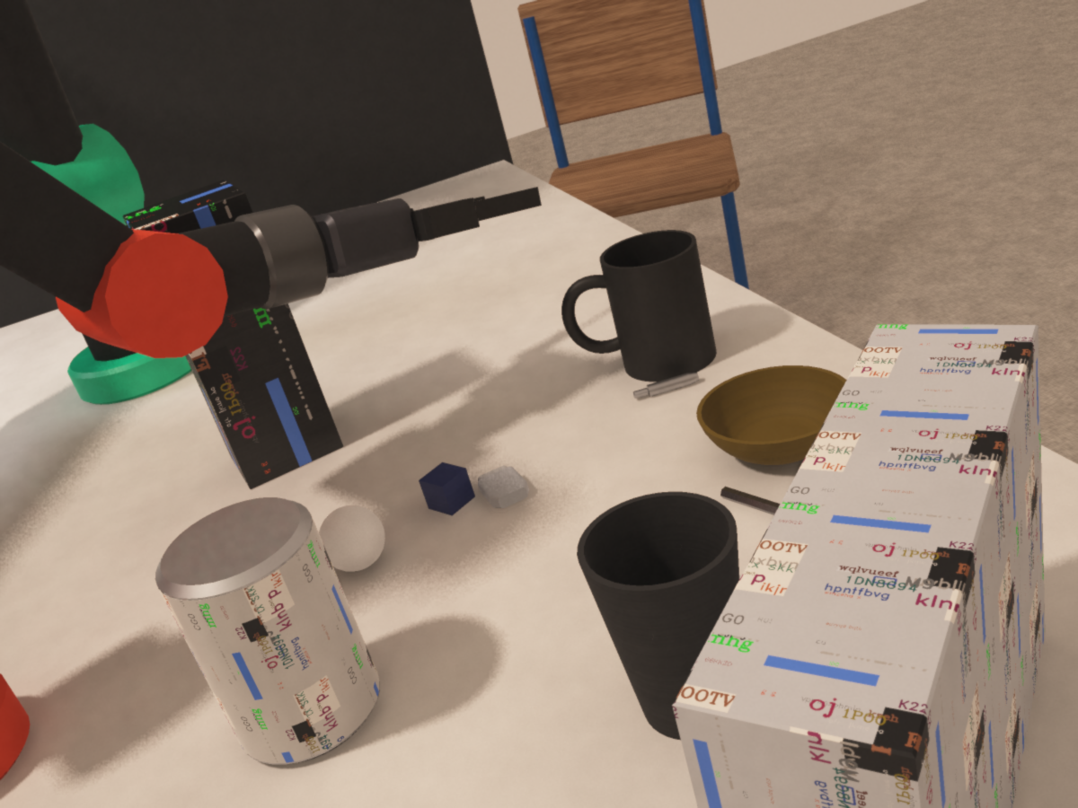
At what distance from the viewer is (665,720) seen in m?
0.437

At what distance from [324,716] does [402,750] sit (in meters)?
0.040

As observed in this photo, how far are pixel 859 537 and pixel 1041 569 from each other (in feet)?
0.570

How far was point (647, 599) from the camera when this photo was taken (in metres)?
0.393

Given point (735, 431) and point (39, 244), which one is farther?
point (735, 431)

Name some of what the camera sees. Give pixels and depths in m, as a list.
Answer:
- cube [446, 488]: 0.641 m
- ball [352, 538]: 0.595 m

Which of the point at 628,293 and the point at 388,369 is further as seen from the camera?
the point at 388,369

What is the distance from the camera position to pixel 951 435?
326mm

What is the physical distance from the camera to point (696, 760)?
0.262 meters

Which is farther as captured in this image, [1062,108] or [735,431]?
[1062,108]

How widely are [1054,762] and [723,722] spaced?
0.213m

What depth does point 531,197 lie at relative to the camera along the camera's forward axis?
2.396 ft

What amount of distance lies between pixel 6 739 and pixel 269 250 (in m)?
0.305

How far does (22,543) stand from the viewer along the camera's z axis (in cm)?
76.2

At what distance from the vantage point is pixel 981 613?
0.960 feet

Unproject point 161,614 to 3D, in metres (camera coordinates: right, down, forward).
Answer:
(-0.234, 0.131, 0.630)

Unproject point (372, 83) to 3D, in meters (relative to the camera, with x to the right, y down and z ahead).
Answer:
(-0.223, -0.429, 1.356)

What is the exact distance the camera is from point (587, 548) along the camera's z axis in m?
0.428
